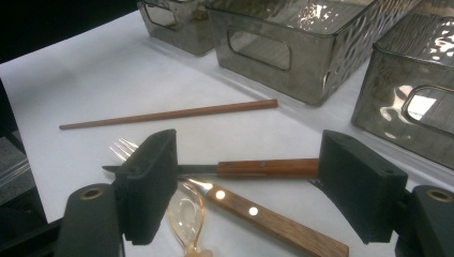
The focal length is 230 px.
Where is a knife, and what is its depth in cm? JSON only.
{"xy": [296, 168], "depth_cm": 17.8}
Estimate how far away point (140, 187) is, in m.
0.066
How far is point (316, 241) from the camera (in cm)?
14.3
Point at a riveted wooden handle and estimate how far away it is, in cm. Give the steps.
Location: (319, 245)
Edges: (272, 234), (281, 216)
Size in pixels = sqrt((281 - 272)^2 + (234 - 216)^2) = 20 px
Real size ≈ 1.3 cm
Depth = focal length * real size / size in pixels = 230 * 1.3 / 20 = 14.9 cm
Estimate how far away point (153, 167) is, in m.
0.073
